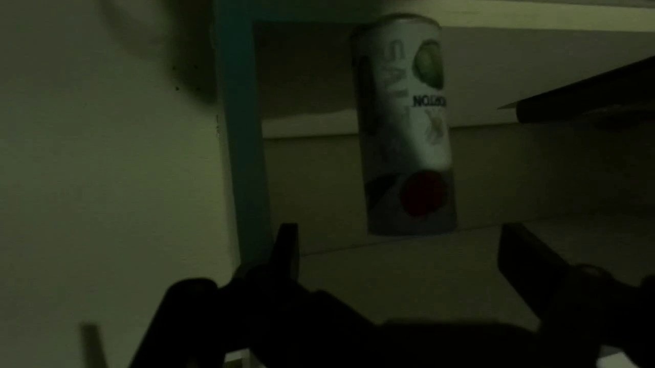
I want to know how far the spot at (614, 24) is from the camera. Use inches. 7.7in or so.
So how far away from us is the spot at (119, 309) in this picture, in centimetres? The spot at (119, 309) sits about 49.3cm away.
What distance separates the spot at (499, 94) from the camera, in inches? 13.5in, roughly.
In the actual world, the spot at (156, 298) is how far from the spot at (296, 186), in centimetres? Somewhere around 24.1cm.
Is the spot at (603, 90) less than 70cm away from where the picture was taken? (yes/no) yes
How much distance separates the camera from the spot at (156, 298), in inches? Roughly 19.9in.
